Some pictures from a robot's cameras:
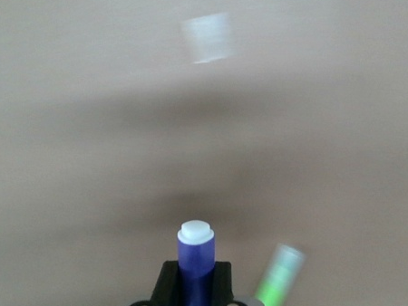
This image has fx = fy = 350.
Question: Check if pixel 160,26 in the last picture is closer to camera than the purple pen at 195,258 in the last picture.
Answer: no

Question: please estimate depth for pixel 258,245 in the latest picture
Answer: around 28.4 cm

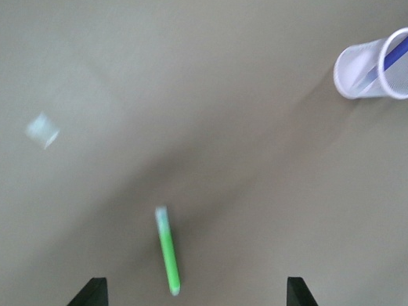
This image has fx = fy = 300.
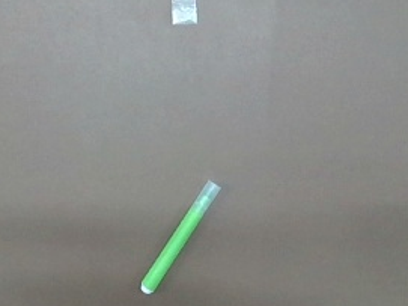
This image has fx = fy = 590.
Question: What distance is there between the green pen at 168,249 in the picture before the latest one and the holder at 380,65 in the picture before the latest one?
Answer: around 37.9 cm

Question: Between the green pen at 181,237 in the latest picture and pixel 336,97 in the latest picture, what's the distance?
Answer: around 21.0 cm

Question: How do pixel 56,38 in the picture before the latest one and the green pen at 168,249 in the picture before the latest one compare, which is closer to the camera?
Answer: pixel 56,38 in the picture before the latest one

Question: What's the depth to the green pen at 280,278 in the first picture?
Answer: around 29.0 cm

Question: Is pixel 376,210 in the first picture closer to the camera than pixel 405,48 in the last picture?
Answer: yes

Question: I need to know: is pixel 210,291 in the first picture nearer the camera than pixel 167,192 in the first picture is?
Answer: yes

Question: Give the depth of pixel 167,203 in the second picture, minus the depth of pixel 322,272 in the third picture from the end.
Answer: 14.1 cm

